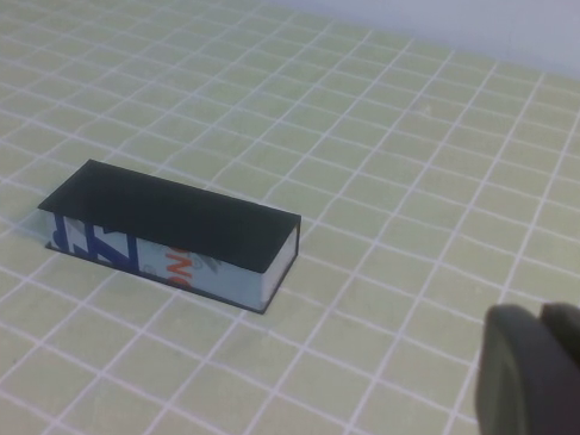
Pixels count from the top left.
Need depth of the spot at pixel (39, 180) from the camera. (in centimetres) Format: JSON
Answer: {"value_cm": 60.1}
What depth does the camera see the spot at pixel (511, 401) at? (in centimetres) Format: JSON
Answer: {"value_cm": 10.2}
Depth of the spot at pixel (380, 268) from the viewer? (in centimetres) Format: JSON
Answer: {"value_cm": 53.4}
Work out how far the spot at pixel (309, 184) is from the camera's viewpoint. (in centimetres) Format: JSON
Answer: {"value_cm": 61.3}
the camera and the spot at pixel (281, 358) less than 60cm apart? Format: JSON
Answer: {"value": true}
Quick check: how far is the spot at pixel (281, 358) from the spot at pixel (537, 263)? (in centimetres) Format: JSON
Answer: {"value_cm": 21.4}
